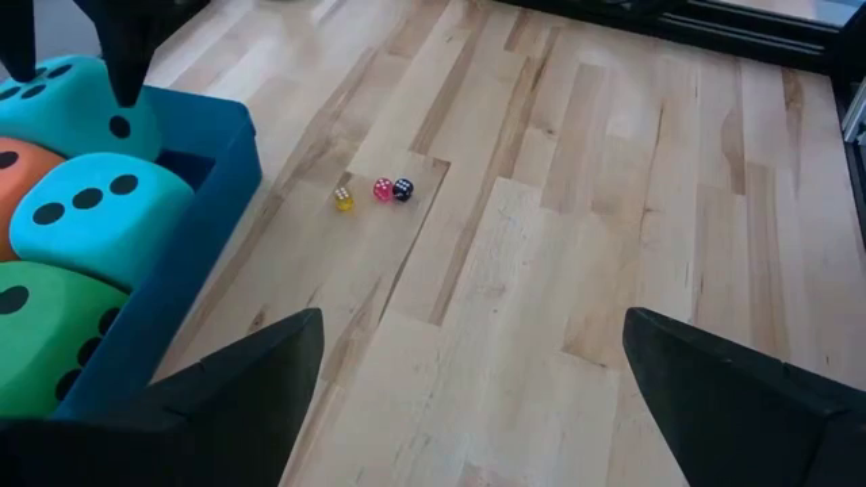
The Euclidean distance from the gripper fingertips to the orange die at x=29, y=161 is 341 mm.
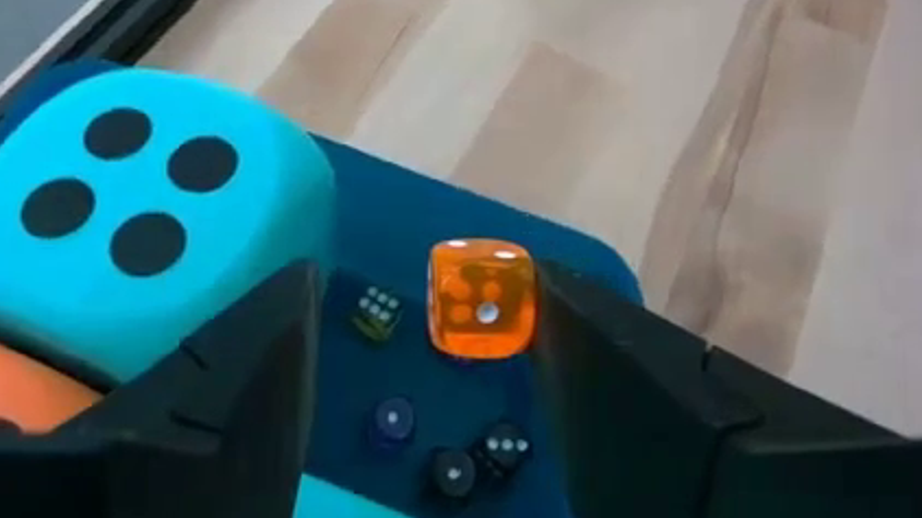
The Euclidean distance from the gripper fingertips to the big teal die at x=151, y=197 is 86 mm.
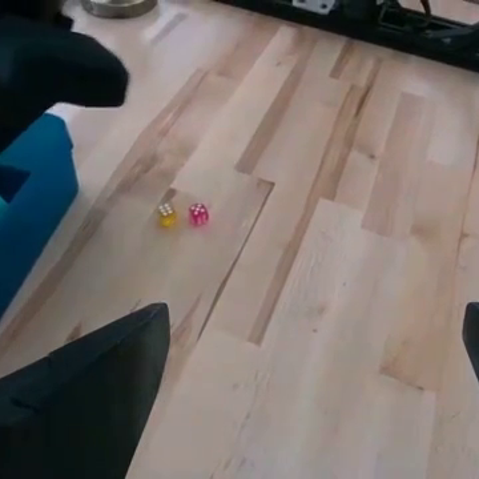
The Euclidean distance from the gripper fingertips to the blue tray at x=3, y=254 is 272 mm.
